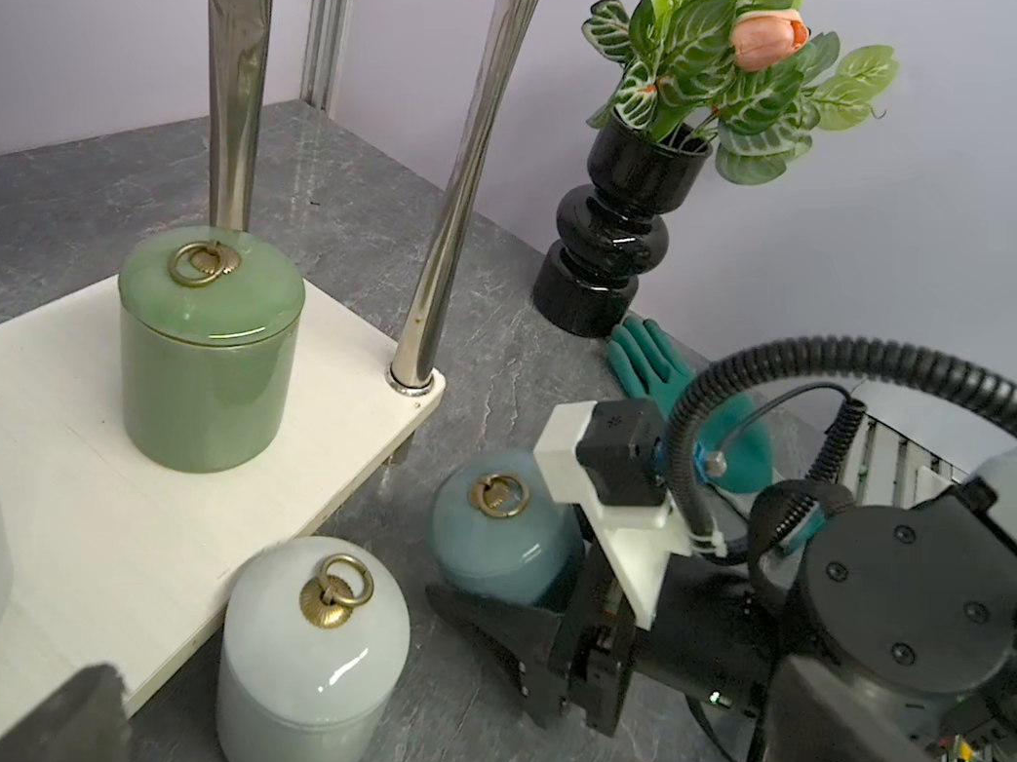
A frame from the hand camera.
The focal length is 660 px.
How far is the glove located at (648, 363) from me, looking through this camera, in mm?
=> 578mm.
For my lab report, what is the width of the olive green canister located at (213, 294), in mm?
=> 73mm.
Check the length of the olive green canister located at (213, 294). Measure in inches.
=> 4.3in.
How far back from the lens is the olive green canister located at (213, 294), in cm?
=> 28.0cm.
